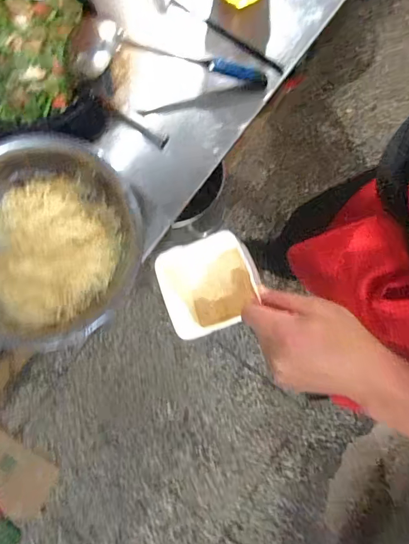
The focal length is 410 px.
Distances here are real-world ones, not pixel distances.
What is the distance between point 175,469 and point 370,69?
5.618ft

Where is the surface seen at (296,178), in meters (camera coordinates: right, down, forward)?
(0.347, -0.370, 1.570)

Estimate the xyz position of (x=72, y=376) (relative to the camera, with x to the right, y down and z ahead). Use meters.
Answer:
(-0.459, 0.349, 1.440)

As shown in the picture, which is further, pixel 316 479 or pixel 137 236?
pixel 316 479

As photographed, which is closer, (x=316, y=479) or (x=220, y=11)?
(x=220, y=11)

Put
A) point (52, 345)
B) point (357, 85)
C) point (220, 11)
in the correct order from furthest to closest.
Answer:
point (357, 85)
point (220, 11)
point (52, 345)

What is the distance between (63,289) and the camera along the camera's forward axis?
2.161 ft

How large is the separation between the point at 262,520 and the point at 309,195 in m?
1.134

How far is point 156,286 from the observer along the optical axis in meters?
1.528

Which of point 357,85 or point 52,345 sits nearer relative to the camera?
point 52,345

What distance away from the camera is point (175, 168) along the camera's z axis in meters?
0.771

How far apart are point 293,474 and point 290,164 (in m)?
1.098

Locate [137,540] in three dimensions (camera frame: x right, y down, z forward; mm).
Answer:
(-231, 876, 1474)

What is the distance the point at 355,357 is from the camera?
376 mm

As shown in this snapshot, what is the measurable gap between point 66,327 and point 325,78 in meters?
1.500

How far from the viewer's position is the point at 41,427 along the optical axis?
1488 mm

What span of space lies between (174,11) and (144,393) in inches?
46.77

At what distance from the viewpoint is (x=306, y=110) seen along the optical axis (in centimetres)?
162.5

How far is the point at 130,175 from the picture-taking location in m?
0.756

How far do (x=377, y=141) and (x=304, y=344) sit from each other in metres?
1.476

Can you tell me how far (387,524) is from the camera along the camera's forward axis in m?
1.478

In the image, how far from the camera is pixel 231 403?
152.4 cm

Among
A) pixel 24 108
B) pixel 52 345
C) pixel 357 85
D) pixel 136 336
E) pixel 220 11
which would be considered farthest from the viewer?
pixel 357 85
